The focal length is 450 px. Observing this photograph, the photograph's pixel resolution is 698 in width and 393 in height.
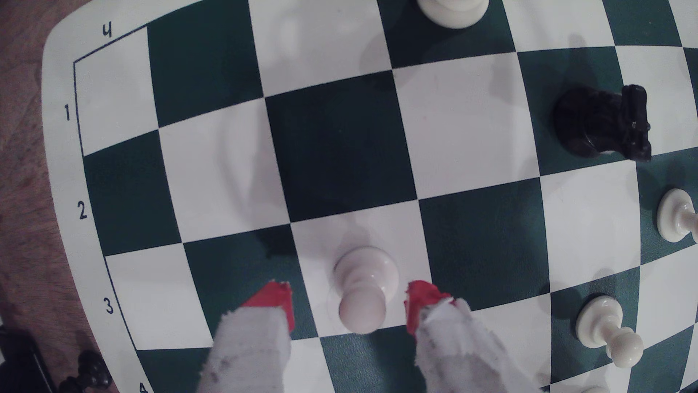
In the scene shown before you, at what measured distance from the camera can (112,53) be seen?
4.84 inches

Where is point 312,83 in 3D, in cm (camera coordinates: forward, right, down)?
(12.3, -1.5, -3.5)

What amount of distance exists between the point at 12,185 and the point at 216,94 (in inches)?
4.58

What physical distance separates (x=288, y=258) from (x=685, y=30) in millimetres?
167

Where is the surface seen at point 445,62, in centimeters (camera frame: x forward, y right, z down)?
(12.0, 2.2, -4.1)

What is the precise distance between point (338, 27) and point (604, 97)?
0.077m

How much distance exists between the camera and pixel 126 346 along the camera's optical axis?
14.1 centimetres

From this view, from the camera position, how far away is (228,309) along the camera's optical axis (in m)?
0.136

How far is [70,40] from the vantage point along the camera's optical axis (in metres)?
0.122

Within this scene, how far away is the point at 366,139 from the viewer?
0.409 ft

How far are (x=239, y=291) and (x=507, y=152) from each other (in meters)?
0.091

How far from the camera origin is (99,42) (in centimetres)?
12.2

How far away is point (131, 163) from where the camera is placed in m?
0.129

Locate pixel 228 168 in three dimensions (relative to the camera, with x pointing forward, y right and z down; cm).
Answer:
(12.8, -4.1, -1.1)

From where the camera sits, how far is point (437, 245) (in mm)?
129

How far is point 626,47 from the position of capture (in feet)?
0.376

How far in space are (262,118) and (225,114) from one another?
1.2cm

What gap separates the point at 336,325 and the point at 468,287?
0.138 ft
